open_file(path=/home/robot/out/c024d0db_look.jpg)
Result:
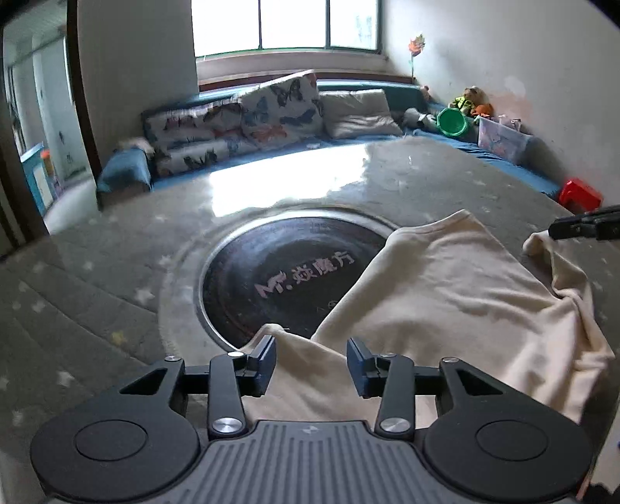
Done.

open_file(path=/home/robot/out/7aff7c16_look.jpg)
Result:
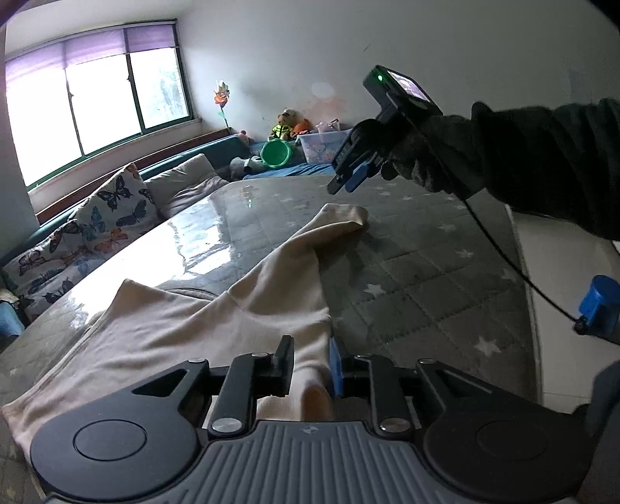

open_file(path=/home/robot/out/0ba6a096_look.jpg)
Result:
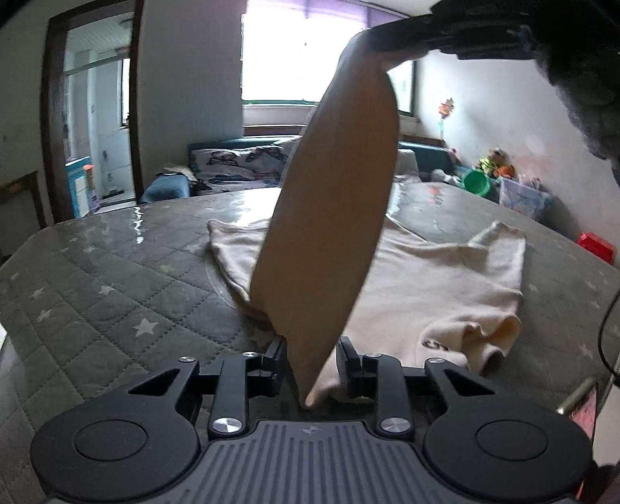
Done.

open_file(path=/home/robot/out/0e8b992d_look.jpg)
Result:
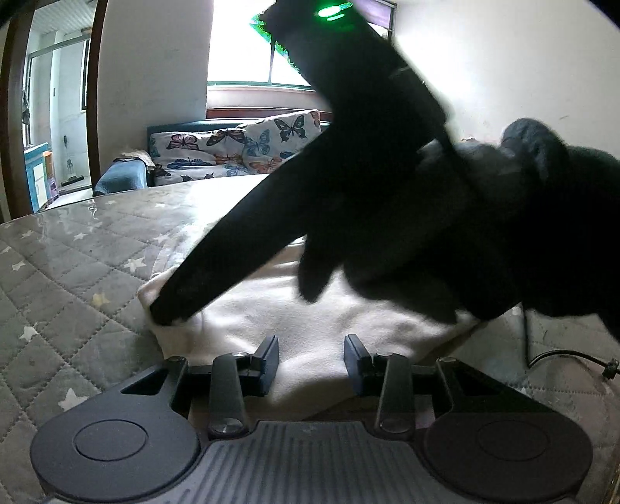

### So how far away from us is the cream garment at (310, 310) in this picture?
Approx. 20.3 cm.

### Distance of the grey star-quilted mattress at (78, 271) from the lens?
Approx. 23.3 cm.

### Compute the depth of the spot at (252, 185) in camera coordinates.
Approx. 50.3 cm.

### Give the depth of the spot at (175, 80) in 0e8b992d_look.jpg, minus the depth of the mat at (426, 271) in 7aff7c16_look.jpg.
114.7 cm.

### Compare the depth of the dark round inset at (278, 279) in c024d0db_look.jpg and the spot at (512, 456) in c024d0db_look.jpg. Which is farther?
The dark round inset at (278, 279) in c024d0db_look.jpg.

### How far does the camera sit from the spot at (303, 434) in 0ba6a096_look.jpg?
Approx. 6.0 cm.

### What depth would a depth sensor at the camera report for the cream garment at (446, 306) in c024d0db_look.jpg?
Approx. 26.7 cm.

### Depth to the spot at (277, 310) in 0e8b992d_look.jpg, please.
Approx. 20.1 cm.

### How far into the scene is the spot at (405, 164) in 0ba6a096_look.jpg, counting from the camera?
Approx. 216.4 cm.

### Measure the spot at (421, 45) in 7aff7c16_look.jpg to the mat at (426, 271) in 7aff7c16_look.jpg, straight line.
Approx. 205.5 cm.

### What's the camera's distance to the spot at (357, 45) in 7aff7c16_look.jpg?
Approx. 165.5 cm.

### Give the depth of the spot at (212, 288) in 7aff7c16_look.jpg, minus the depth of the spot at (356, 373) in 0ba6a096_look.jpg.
23.7 cm.

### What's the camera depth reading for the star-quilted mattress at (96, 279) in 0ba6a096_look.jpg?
Approx. 28.7 cm.

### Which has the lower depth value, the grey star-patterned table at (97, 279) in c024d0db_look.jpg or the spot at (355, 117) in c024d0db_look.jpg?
The grey star-patterned table at (97, 279) in c024d0db_look.jpg.

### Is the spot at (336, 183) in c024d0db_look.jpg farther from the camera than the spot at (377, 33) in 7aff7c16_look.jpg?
No.

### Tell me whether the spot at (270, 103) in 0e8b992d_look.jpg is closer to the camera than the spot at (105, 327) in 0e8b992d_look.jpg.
No.

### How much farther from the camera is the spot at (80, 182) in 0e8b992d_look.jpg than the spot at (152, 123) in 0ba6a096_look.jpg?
114.3 cm.

